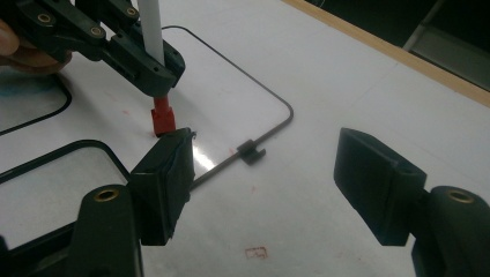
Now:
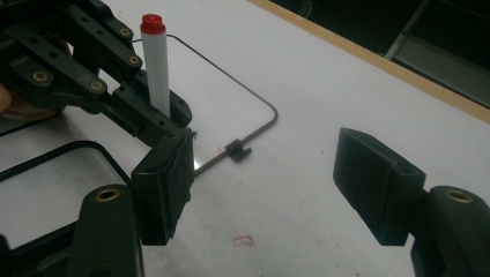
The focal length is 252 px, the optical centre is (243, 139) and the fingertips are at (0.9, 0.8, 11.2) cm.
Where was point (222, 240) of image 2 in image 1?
[233, 251]
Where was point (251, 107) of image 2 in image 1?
[265, 105]
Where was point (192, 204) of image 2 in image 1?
[201, 211]
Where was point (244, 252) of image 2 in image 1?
[257, 265]
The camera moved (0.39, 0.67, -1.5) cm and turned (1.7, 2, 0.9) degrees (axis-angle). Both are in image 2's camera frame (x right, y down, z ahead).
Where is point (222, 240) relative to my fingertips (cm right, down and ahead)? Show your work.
Same point in image 1: (233, 251)
Lens distortion: small
Without the rotation = (233, 251) rotated by (-1.7, -2, -0.9) degrees = (226, 261)
Shift in y = 261 - 240 = 21 px
Pixels from centre = 261 - 139 = 122 px
Depth = (focal length * move down - pixels from centre * move ahead) / shift = (252 * 0.67 - 122 * (-1.5)) / 21 = (168.84 - (-183)) / 21 = 351.84 / 21 = 16.8 cm
Right of the camera = (x - centre x) * depth / focal length = (222 - 243) * 16.8 / 252 = -1.4 cm
Down from the camera = (y - centre y) * depth / focal length = (240 - 139) * 16.8 / 252 = 6.7 cm
Offset = (right, down, depth) - fingertips = (-1.4, 6.7, 16.8) - (0.9, 0.8, 11.2) = (-2.3, 5.9, 5.6) cm
If I closed now, would that point be between the fingertips? no
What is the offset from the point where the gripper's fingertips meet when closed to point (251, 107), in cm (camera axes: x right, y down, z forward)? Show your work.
Same point in image 1: (265, 105)
Lens distortion: small
Without the rotation = (265, 105) rotated by (-1.7, -2, -0.9) degrees = (256, 112)
Shift in x = 256 - 251 = 5 px, too small to triangulate
Depth by eye: about 26.5 cm
Right of the camera = (x - centre x) * depth / focal length = (251 - 243) * 26.5 / 252 = 0.8 cm
Down from the camera = (y - centre y) * depth / focal length = (107 - 139) * 26.5 / 252 = -3.4 cm
Offset = (right, down, depth) - fingertips = (0.8, -3.4, 26.5) - (0.9, 0.8, 11.2) = (-0.1, -4.2, 15.3) cm
If I closed now, would that point be between the fingertips? no
